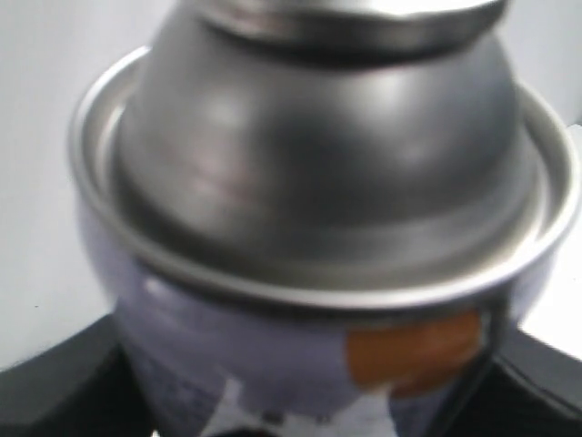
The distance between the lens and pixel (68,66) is 376 mm.
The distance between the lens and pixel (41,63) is 366 mm.
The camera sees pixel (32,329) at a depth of 517 mm.
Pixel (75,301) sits 519 mm from the camera.
